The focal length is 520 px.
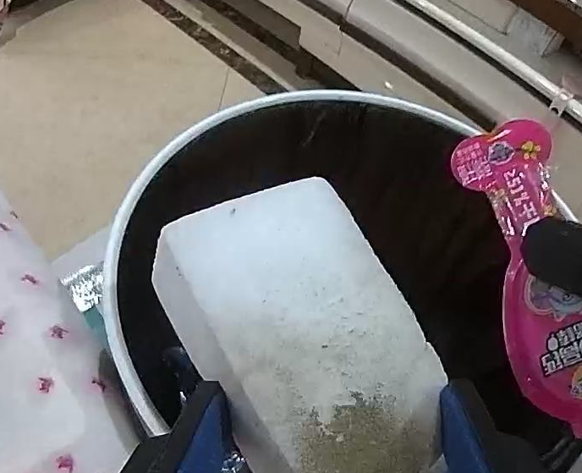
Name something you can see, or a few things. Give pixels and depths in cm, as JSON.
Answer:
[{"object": "white foam block", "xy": [297, 331], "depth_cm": 11.1}, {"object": "black bin", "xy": [153, 204], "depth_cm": 19.9}]

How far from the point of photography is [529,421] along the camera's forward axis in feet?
0.659

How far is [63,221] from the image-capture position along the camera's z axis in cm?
80.3

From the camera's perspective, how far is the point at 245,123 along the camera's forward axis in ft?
0.751

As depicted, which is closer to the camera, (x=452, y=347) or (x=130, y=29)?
(x=452, y=347)

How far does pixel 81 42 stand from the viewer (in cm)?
110.3

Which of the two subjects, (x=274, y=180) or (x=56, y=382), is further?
(x=274, y=180)

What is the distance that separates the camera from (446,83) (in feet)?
2.709

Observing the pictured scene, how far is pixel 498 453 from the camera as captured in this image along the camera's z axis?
3.25 inches

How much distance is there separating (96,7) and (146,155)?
58.9cm

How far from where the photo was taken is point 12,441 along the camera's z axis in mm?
153

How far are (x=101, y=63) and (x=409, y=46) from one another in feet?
2.170

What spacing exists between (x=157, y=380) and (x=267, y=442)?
7.1 centimetres

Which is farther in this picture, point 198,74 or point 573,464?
point 198,74

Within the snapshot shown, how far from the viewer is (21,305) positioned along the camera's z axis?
0.185 m

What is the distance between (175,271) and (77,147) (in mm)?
891

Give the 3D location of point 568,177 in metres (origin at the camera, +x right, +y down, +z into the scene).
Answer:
(0.435, -0.098, 0.735)

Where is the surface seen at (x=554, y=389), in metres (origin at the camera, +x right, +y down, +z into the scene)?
(0.077, 0.045, 0.135)
